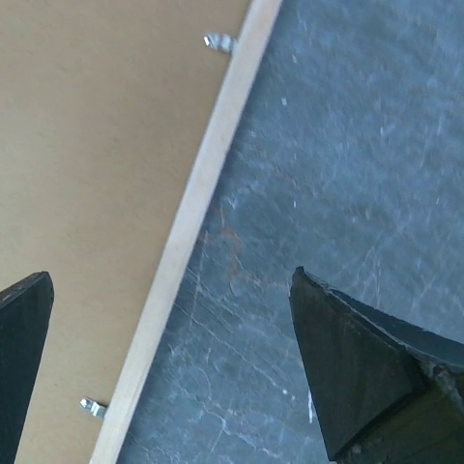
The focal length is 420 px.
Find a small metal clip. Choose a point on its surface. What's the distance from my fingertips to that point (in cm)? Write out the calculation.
Where the fingertips would meet: at (170, 280), depth ≈ 15.0 cm
Small metal clip: at (220, 43), depth ≈ 24.4 cm
Ahead = object depth − fingertip depth = 24.4 − 15.0 = 9.4 cm
Right of the fingertips ≈ 2.9 cm
Down from the fingertips ≈ -12.8 cm
Straight-line distance = √(ahead² + right² + down²) = √(9.4² + 2.9² + (-12.8)²) = 16.1 cm
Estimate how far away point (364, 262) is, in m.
0.27
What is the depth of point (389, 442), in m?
0.08
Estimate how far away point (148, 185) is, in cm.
24.8
